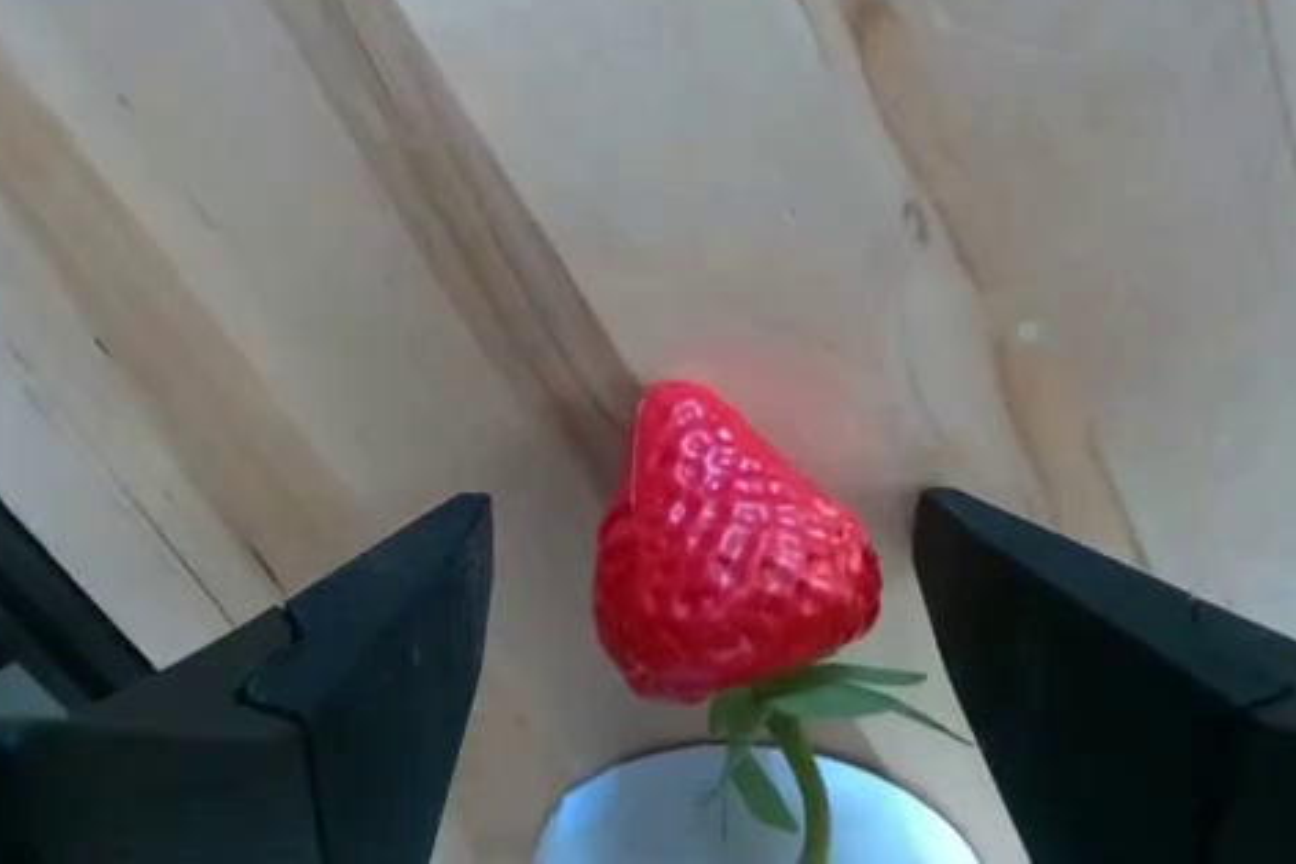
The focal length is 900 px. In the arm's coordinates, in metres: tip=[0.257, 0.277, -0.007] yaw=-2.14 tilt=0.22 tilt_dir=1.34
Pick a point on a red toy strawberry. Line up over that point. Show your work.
Red toy strawberry: pixel (736, 557)
Going straight down, the gripper lands at: (723, 520)
Offset right in the image ≈ 0.003 m
Offset up in the image ≈ 0.009 m (measured parallel to the ground, though from here the point appears below the landing spot)
Image right, in the arm's axes = (cos(yaw), sin(yaw)) = (cos(-2.14), sin(-2.14)) = (-0.539, -0.842)
Image up, in the arm's axes = (-sin(yaw), cos(yaw)) = (0.842, -0.539)
Move = offset right × image right + offset up × image up = 0.003 × (-0.539, -0.842) + 0.009 × (0.842, -0.539) = (0.006, -0.007) m
Goal = tip + move = (0.257, 0.277) + (0.006, -0.007) = (0.263, 0.270) m
Length of the move = √(0.006² + (-0.007)²) = 0.009 m
Lined up before the move (within 0.02 m)? 0.009 < 0.02, so yes
